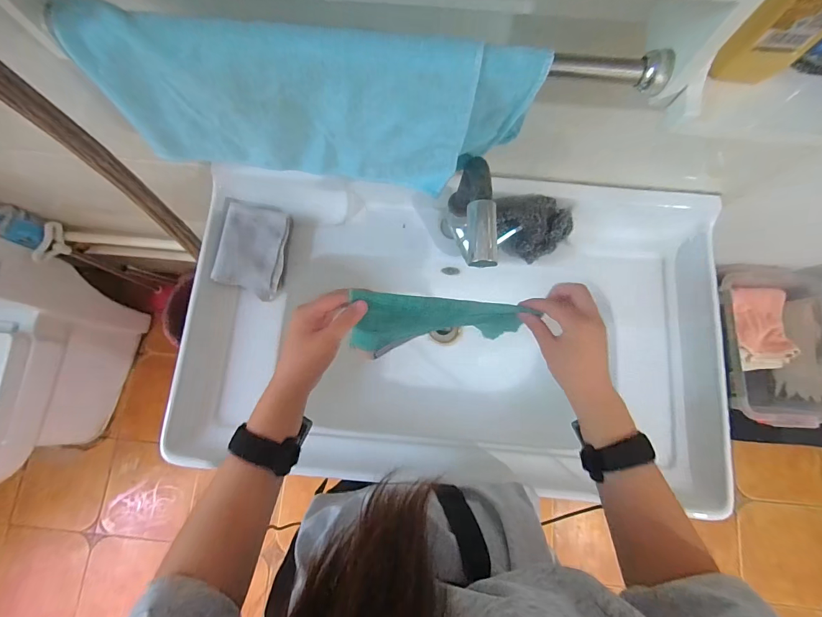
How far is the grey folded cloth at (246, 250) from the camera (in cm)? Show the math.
Endpoints: (264, 206), (245, 290)
True span ≈ 14.0 cm
Span in pixels = sqrt((264 - 245)^2 + (290 - 206)^2) = 86 px
Focal length ≈ 370 px
Depth = focal length * true span / span in pixels = 370 * 14.0 / 86 = 60.2 cm
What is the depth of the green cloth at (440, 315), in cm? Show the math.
Endpoints: (349, 293), (532, 312)
True span ≈ 23.2 cm
Span in pixels = sqrt((532 - 349)^2 + (312 - 293)^2) = 184 px
Depth = focal length * true span / span in pixels = 370 * 23.2 / 184 = 46.7 cm
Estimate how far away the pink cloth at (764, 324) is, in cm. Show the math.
Endpoints: (763, 287), (763, 369)
True span ≈ 19.0 cm
Span in pixels = 369 - 287 = 82 px
Depth = focal length * true span / span in pixels = 370 * 19.0 / 82 = 85.7 cm
